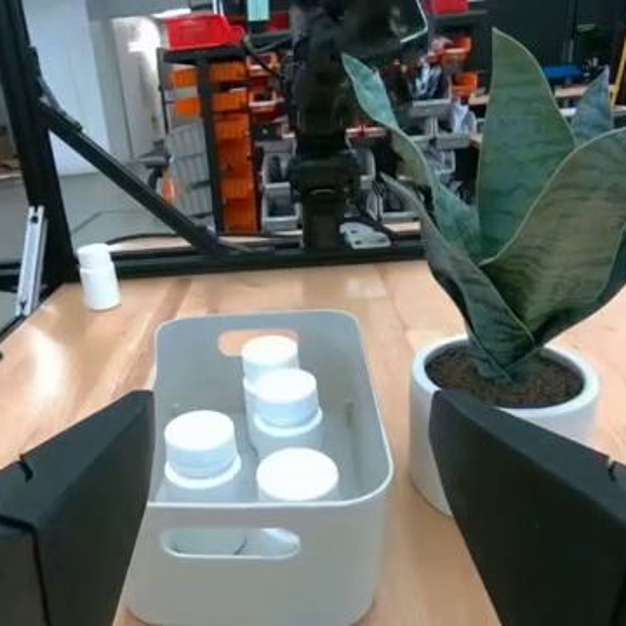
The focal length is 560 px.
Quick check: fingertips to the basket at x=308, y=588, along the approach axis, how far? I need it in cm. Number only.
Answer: 8.6
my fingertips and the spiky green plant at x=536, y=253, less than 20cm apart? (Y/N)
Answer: Y.
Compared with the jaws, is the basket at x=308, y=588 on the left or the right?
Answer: right
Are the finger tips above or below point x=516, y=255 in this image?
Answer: Below.
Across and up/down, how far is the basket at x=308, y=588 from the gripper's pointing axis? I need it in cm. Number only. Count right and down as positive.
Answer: [2.0, 13.6]
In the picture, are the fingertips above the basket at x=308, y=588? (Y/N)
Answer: Y.
